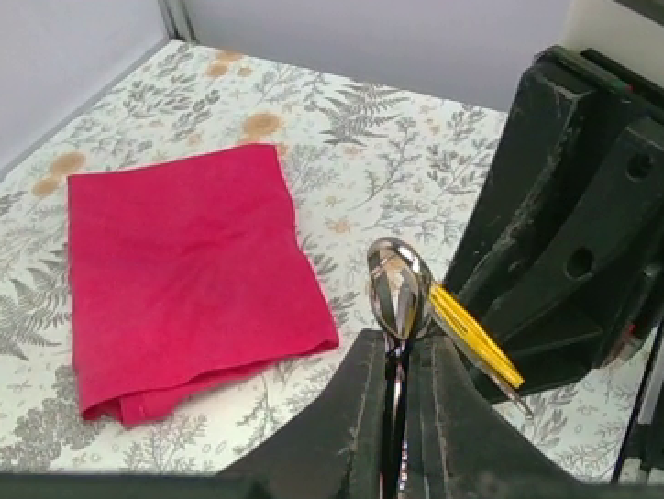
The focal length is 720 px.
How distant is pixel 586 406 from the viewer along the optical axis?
530 millimetres

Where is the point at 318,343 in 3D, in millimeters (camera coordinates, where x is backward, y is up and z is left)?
(-595, -78, 10)

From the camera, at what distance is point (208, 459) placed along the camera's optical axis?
55.5 cm

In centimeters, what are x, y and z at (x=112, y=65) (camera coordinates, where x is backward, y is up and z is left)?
(-95.7, 23.7, 28.0)

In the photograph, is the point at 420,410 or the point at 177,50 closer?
the point at 420,410

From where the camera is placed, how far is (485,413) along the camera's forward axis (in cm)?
9.6

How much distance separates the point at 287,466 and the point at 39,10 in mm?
891

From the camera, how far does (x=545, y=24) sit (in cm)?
75.1

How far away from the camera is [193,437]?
1.857ft

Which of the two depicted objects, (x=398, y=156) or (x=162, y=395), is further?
(x=398, y=156)

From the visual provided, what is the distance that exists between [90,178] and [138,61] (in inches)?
10.50

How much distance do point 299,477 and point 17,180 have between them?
0.830m

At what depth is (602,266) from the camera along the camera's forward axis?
0.201 metres

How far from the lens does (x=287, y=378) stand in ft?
1.937

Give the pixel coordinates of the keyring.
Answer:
[397, 285]

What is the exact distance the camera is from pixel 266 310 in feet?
2.028

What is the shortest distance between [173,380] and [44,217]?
11.56 inches

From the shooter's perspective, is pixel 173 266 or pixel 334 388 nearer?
pixel 334 388
